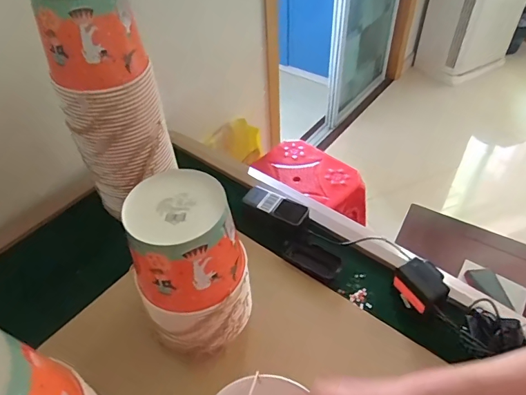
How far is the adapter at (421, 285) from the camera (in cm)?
66.4
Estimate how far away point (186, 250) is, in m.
0.52
